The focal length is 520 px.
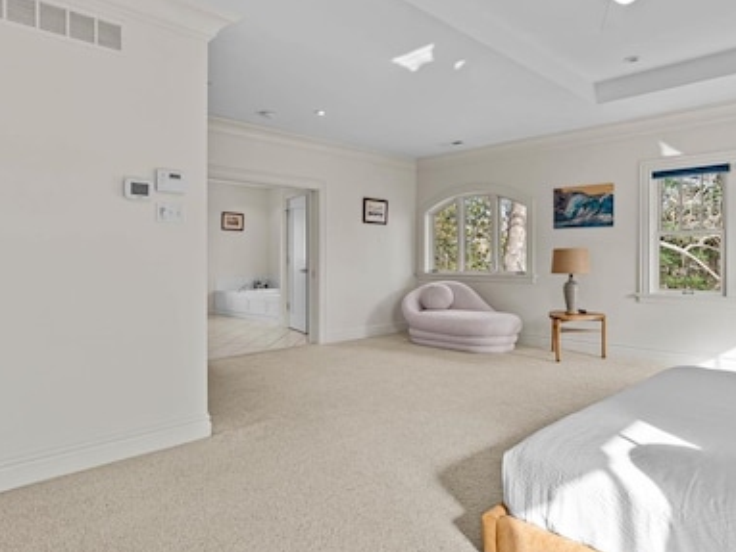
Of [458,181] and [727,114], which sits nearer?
[727,114]

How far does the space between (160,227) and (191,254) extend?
0.22 metres

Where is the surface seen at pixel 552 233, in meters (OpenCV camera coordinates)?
(2.26, -0.51, 6.14)

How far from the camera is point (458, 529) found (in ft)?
6.52

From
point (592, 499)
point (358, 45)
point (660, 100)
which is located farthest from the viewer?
point (660, 100)

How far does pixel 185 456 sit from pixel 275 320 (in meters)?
5.96

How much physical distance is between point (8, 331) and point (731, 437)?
3.02 metres

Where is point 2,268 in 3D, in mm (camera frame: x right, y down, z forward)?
(-1644, -33, 2563)

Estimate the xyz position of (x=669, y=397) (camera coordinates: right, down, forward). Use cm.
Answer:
(133, 53, 216)

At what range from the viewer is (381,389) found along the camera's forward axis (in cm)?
424

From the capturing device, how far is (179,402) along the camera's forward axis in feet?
10.2

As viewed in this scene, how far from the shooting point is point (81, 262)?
277cm

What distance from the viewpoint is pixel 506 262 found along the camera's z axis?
22.4ft

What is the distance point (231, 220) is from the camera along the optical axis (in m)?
10.1

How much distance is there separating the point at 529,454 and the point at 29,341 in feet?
7.66

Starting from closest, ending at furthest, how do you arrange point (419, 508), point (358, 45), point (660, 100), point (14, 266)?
1. point (419, 508)
2. point (14, 266)
3. point (358, 45)
4. point (660, 100)

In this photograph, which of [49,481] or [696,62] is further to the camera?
[696,62]

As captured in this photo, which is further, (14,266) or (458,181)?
(458,181)

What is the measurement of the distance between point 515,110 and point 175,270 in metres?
3.62

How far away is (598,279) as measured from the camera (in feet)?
18.6

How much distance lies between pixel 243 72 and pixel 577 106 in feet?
9.98

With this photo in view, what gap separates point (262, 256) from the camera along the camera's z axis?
1057 cm

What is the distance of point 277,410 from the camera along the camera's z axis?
3.73m
